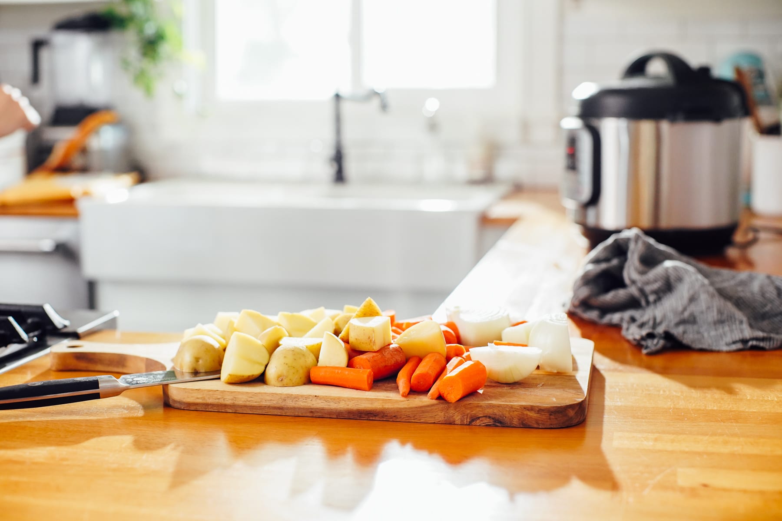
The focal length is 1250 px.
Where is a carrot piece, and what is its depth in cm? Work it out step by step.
Pixel: (342, 377)
Edges: (309, 373), (373, 380)
Size in the image = √((373 - 309)² + (380 - 373)²) = 64 px
Actual size ≈ 6.2 cm
Distance = focal length × actual size / size in the image = 1250 × 6.2 / 64 = 121.1 cm
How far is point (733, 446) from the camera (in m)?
1.125
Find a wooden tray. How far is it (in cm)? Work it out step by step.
Pixel: (352, 404)
Edges: (51, 365), (583, 404)
Size in the image = √((583 - 51)² + (404 - 365)²) = 533 px
Actual size ≈ 50.9 cm
Distance = focal length × actual size / size in the image = 1250 × 50.9 / 533 = 119.4 cm
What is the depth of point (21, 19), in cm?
309.1
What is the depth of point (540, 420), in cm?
116.9
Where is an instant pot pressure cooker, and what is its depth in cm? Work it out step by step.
Pixel: (657, 155)
Edges: (574, 221), (740, 88)
Size in the image = √((740 - 574)² + (221 - 88)²) = 213 px
Actual size ≈ 31.3 cm
Distance = focal length × actual size / size in the image = 1250 × 31.3 / 213 = 183.7 cm
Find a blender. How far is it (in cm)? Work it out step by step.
Pixel: (80, 92)
Edges: (72, 17), (87, 170)
Size in the image = √((87 - 72)² + (170 - 17)²) = 154 px
Actual size ≈ 36.7 cm
Distance = focal length × actual size / size in the image = 1250 × 36.7 / 154 = 297.9 cm
